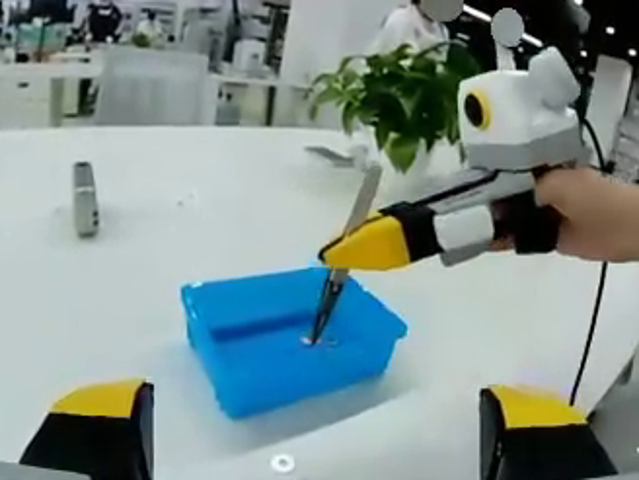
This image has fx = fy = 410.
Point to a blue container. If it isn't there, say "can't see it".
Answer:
(244,381)
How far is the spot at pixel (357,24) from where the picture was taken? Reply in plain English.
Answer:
It's roughly 2798 mm from the lens.
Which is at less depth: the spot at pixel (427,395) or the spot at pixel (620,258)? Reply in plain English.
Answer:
Pretty sure it's the spot at pixel (620,258).
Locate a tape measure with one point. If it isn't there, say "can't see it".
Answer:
can't see it
